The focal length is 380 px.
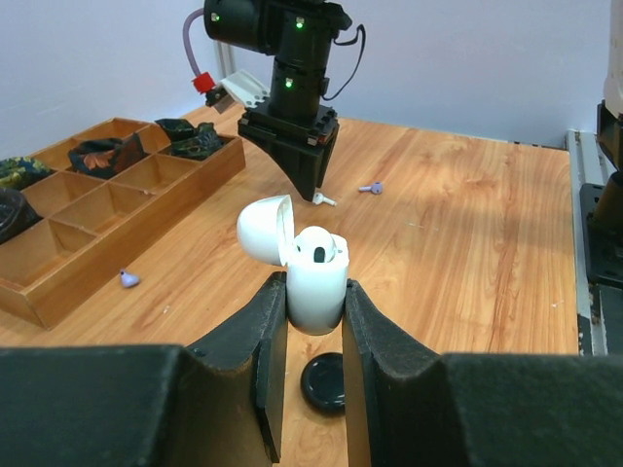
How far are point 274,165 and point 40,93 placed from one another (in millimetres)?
363

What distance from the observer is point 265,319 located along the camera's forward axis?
9.9cm

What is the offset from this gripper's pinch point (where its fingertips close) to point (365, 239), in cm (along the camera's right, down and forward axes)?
(5.6, -1.5, 29.1)

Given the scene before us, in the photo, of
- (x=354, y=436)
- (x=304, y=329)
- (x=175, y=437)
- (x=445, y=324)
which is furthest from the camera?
(x=445, y=324)

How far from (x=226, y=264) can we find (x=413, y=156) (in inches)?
13.90

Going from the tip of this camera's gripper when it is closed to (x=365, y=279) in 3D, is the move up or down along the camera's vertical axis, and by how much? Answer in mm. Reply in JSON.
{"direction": "down", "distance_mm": 25}

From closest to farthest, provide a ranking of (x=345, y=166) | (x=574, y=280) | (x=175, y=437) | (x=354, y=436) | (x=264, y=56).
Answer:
(x=175, y=437), (x=354, y=436), (x=574, y=280), (x=345, y=166), (x=264, y=56)

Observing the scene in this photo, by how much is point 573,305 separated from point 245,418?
0.38 m

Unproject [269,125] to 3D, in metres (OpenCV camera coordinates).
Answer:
(-0.054, -0.124, 0.423)

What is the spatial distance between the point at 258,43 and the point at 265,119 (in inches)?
2.95

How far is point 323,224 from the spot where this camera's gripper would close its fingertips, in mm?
320

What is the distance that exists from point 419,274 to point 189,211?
29.8cm

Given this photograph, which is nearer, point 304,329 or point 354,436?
point 354,436

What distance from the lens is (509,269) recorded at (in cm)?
39.3

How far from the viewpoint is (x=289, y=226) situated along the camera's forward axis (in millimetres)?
135

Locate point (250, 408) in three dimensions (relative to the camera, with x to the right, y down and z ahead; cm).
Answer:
(-1.3, 3.2, 7.1)

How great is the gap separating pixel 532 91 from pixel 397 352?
2.427ft

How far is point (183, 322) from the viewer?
0.35 metres

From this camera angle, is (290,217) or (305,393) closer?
(290,217)

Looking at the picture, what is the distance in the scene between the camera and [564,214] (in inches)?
18.36

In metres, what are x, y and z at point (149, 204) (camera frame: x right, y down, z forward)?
(-0.189, -0.036, 0.425)

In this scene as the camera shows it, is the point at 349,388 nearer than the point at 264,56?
Yes

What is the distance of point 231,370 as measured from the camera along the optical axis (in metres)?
0.06

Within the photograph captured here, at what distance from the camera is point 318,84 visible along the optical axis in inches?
15.81

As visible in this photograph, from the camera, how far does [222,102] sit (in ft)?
1.47

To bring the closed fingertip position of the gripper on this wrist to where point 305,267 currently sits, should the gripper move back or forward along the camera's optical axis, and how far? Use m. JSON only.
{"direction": "back", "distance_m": 0.032}

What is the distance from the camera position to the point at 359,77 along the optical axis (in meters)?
0.78
